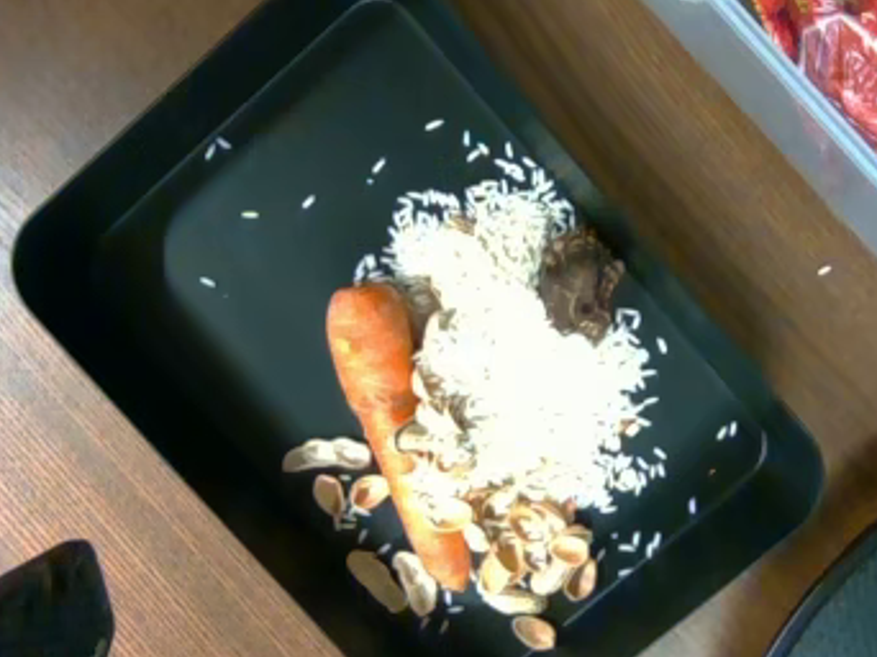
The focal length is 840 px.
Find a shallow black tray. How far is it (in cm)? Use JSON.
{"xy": [175, 288], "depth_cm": 33.7}
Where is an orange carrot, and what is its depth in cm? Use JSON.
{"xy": [370, 334], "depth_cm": 30.8}
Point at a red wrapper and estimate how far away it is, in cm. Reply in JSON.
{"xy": [832, 3], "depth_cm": 31.6}
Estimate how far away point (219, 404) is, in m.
0.34
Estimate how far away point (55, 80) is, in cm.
33.0
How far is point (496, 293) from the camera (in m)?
0.33
